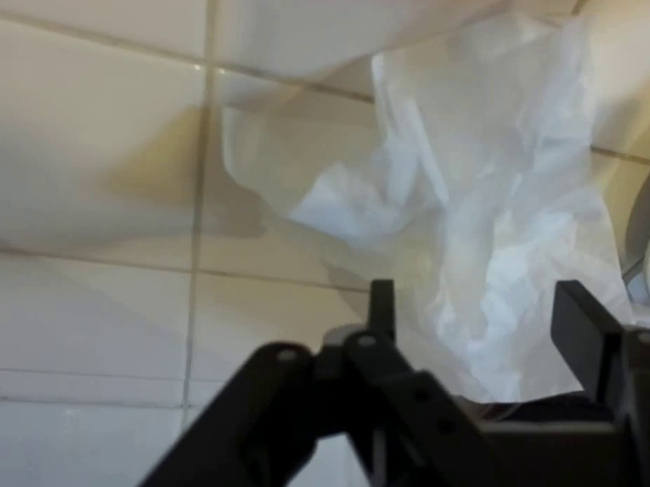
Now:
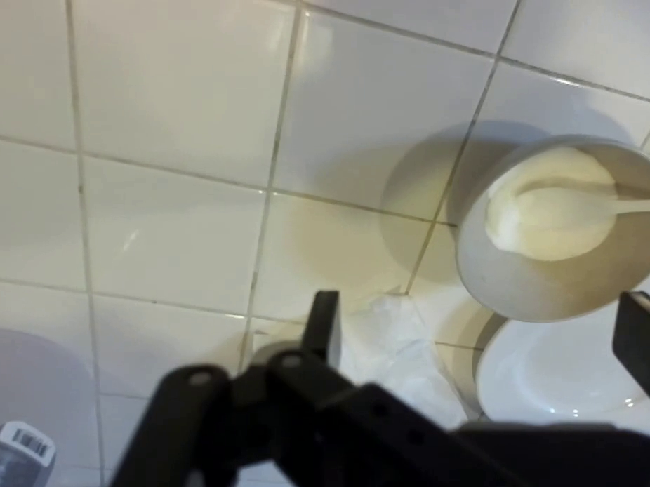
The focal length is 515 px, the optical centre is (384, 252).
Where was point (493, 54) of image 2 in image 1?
out of view
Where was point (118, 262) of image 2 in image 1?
out of view
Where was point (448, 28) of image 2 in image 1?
out of view
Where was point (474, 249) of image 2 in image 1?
out of view
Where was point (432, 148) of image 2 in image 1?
out of view
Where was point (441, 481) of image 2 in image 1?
on the gripper
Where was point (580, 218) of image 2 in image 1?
out of view
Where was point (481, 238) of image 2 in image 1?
out of view
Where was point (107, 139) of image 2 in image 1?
out of view
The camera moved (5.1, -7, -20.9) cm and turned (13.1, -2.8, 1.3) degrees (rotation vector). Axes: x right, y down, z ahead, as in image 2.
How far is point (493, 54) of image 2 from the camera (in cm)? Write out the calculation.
Match in image 1: out of view, so can't triangulate
Depth ≈ 28.5 cm
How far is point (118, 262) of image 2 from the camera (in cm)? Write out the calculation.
Match in image 1: out of view, so can't triangulate
Depth ≈ 35.2 cm
